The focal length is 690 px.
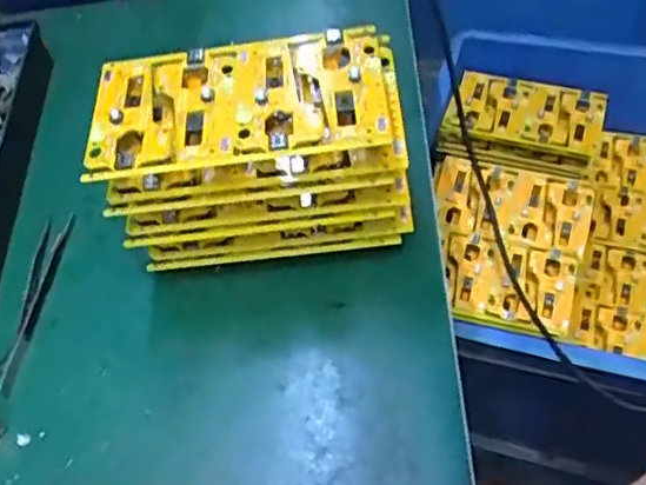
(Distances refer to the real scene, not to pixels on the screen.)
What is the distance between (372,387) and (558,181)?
417mm

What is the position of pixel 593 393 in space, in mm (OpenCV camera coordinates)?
(245, 137, 635)

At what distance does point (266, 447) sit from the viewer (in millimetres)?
333

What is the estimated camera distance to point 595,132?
81.6 centimetres

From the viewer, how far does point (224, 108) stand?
0.322 meters

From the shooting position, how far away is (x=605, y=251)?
0.733 meters

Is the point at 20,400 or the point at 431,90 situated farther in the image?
the point at 431,90

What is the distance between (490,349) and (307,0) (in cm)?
34.2

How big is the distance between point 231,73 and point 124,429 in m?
0.185

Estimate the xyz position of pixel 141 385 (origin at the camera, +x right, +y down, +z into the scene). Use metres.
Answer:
(-0.095, 0.075, 0.356)

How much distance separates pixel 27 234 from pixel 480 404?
513 millimetres

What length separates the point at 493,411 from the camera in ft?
2.455

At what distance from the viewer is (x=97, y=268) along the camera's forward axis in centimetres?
40.1

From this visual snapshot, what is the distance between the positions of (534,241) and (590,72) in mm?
373

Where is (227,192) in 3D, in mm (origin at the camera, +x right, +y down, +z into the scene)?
(-45, -24, 324)

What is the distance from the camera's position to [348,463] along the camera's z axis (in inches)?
12.78

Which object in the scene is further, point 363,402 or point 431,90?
point 431,90

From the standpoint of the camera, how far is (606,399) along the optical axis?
63.5cm

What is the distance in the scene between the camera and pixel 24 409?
0.358m

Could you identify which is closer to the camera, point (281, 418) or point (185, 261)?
point (281, 418)

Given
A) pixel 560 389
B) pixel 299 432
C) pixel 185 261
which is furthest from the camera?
pixel 560 389

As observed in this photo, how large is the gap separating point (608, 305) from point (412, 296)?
0.410 m

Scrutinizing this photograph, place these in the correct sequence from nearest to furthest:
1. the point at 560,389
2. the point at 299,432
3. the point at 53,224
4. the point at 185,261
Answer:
the point at 299,432 < the point at 185,261 < the point at 53,224 < the point at 560,389
